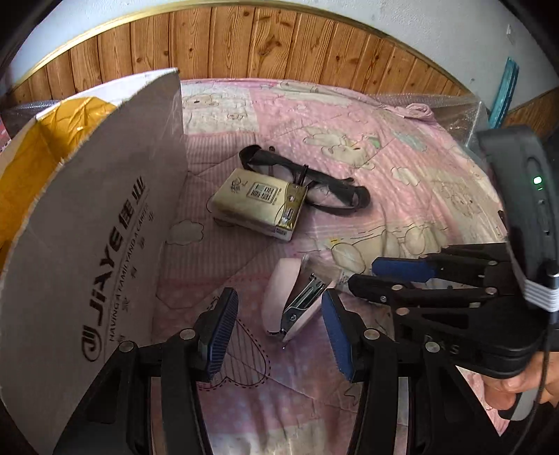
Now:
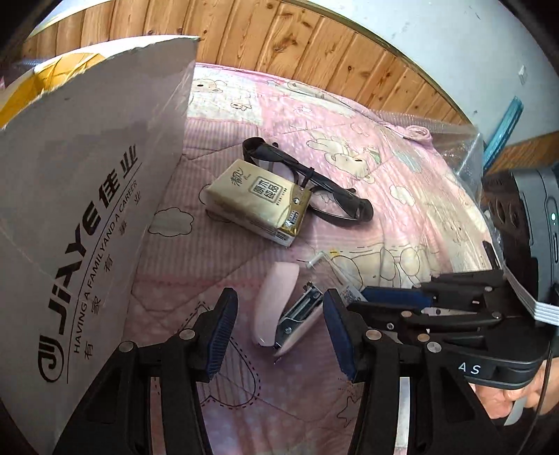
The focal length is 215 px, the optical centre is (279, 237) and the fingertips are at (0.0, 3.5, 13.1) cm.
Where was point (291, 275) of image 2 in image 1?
[292, 268]
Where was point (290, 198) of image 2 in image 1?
[285, 197]
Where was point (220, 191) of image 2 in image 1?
[222, 200]
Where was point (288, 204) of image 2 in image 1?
[283, 203]
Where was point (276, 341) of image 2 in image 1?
[282, 328]
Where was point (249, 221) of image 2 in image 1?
[250, 222]
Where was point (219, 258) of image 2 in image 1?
[228, 258]
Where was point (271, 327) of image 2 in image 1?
[276, 316]
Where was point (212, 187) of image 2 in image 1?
[215, 197]
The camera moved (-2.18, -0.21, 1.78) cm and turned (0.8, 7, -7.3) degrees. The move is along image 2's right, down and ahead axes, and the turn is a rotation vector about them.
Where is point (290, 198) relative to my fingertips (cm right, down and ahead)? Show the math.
In image 1: (285, 197)
Lens distortion: small
Corrected for the turn = (285, 197) rotated by (-0.8, -7, 7.3) degrees = (264, 199)
Disparity in x = 264 - 290 = -26 px
Pixels from centre = 264 - 279 = -15 px
Depth = (focal length × move right - pixels from centre × move ahead) / disparity = (215 × (-2.18) - (-15) × 1.78) / (-26) = (-468.7 - (-26.7)) / (-26) = -442 / (-26) = 17.0 cm
Right of the camera = (x - centre x) × depth / focal length = (290 - 279) × 17.0 / 215 = 0.9 cm
Down from the camera = (y - centre y) × depth / focal length = (198 - 237) × 17.0 / 215 = -3.1 cm
Offset = (right, down, depth) - fingertips = (0.9, -3.1, 17.0) - (0.0, 3.5, 13.1) = (0.9, -6.6, 3.9) cm
Is that point where the fingertips would close? no
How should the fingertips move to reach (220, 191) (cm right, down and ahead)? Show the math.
In image 1: (222, 200)
Lens distortion: small
Corrected for the turn = (222, 200) rotated by (-0.8, -7, 7.3) degrees = (198, 193)
Disparity in x = 198 - 220 = -22 px
Pixels from centre = 198 - 279 = -81 px
Depth = (focal length × move right - pixels from centre × move ahead) / disparity = (215 × (-2.18) - (-81) × 1.78) / (-22) = (-468.7 - (-144.18)) / (-22) = -324.52 / (-22) = 14.8 cm
Right of the camera ≈ -4.2 cm
Down from the camera ≈ -3.3 cm
Offset = (right, down, depth) - fingertips = (-4.2, -3.3, 14.8) - (0.0, 3.5, 13.1) = (-4.2, -6.8, 1.7) cm
Is that point where the fingertips would close? no
